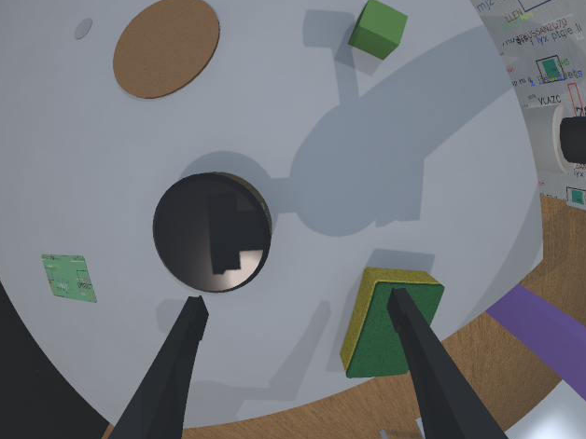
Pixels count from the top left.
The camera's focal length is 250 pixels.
Input: Report the depth value at the surface at x=353, y=228.
Output: About 19.7 centimetres.
Input: Report the depth value at the cube seen at x=378, y=29.
Output: About 13.3 centimetres.
Input: Report the depth value at the coaster seen at x=166, y=47.
Output: About 15.3 centimetres.
Input: Report the depth value at the coin seen at x=84, y=29.
Output: About 13.8 centimetres.
Input: Report the depth value at the can seen at x=213, y=231.
Output: About 15.6 centimetres.
Input: Report the depth value at the card seen at x=69, y=277.
Output: About 19.5 centimetres.
